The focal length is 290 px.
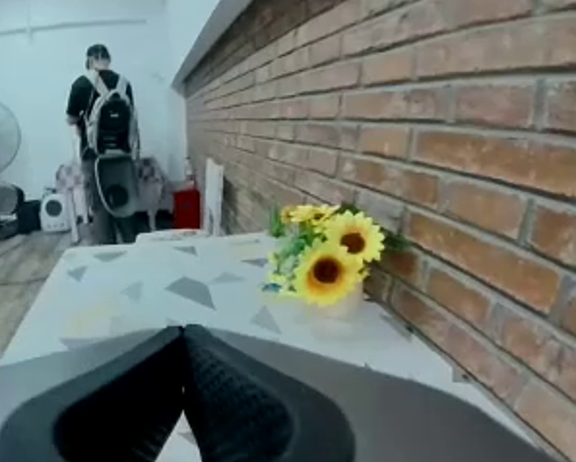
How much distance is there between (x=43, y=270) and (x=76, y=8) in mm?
2456

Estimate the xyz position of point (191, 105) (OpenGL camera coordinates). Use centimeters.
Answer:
(-77.1, 105.1, -222.0)

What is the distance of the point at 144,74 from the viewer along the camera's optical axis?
2.292m

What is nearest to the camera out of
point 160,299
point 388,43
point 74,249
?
point 388,43

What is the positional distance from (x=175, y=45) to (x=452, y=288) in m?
2.085

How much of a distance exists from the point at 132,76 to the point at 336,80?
2.551 metres

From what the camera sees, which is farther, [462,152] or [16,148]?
[16,148]

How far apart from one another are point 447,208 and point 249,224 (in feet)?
2.734

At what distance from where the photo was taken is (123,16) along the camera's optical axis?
200.5 centimetres

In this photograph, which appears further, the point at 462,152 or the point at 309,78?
the point at 309,78

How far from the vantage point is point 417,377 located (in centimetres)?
38.5

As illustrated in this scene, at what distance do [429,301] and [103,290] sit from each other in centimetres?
53.9

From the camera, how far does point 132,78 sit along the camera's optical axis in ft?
7.405

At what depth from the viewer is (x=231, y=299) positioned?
20.29 inches

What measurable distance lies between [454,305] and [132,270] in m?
0.563

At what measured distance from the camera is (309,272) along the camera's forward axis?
0.442m

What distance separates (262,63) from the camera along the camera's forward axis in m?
0.846

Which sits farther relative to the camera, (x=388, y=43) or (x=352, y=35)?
(x=352, y=35)

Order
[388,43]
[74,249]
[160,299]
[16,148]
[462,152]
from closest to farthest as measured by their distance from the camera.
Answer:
[462,152], [388,43], [160,299], [74,249], [16,148]

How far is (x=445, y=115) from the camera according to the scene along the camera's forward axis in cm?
37.3

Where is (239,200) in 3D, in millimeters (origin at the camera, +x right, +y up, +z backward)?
(-200, 126, -1235)

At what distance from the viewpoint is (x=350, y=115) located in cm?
54.4

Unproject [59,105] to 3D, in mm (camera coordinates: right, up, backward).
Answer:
(-2103, 1174, -2035)
